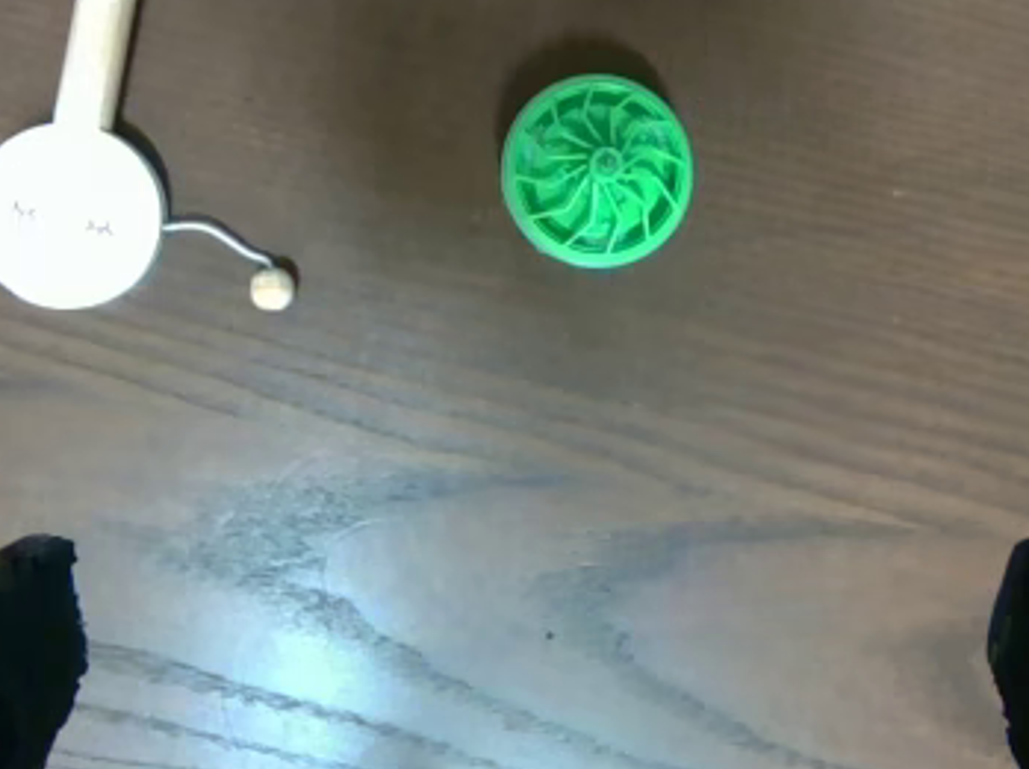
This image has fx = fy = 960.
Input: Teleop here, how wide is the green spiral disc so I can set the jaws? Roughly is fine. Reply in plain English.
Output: I'd estimate 51 millimetres.
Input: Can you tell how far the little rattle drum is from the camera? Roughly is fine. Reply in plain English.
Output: Around 258 millimetres.
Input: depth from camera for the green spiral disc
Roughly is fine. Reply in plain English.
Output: 252 millimetres.
